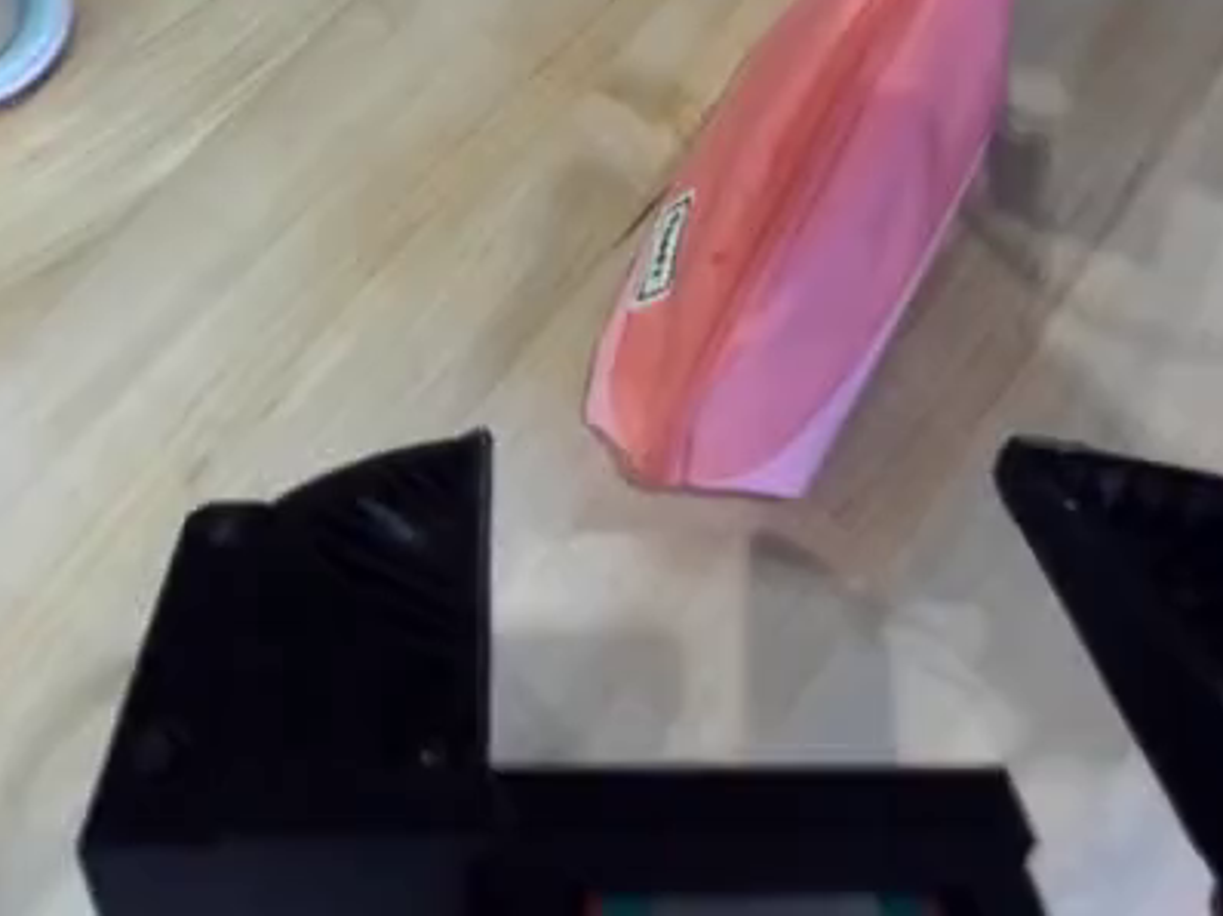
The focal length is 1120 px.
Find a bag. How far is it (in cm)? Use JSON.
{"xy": [834, 158], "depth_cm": 30.7}
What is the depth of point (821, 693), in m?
0.35
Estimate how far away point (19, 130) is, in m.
0.39
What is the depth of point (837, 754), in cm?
34.3
